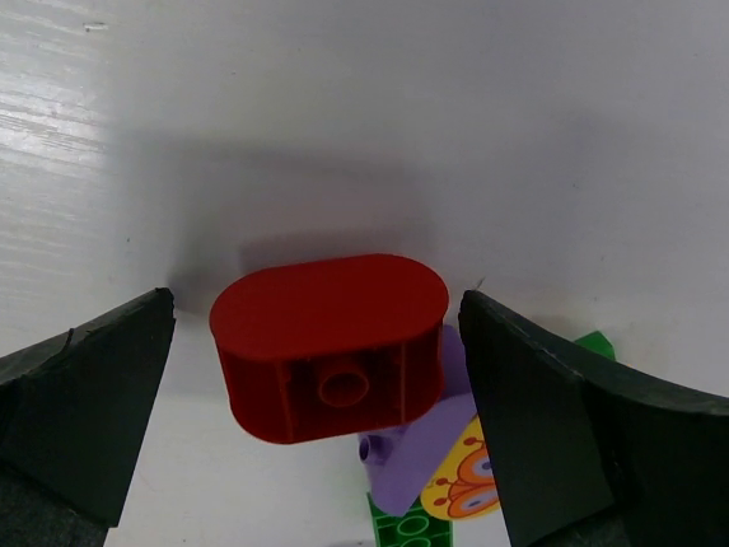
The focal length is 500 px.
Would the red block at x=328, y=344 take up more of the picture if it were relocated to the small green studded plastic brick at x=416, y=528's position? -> no
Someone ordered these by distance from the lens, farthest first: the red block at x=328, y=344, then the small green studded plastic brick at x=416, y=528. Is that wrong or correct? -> wrong
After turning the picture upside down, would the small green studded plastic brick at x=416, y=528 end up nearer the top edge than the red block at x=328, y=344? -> yes
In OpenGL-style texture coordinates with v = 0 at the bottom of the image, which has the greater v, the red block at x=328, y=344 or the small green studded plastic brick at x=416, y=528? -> the red block
